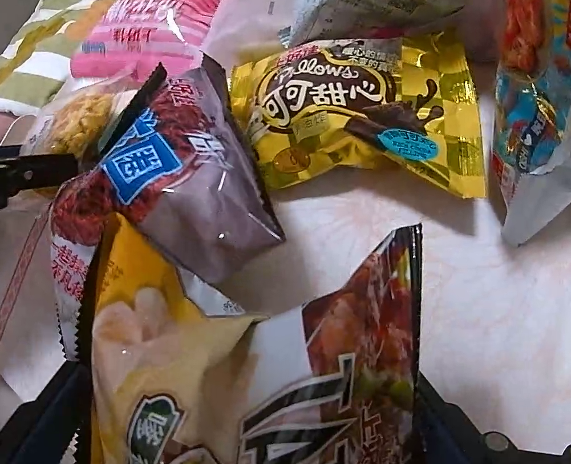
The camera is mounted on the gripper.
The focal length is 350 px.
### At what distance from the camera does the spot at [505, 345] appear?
around 10.6 cm

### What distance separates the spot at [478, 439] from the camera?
around 6.4 cm

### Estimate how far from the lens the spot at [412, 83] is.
around 13.0 cm

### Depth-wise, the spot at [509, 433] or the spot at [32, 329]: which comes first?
the spot at [509, 433]

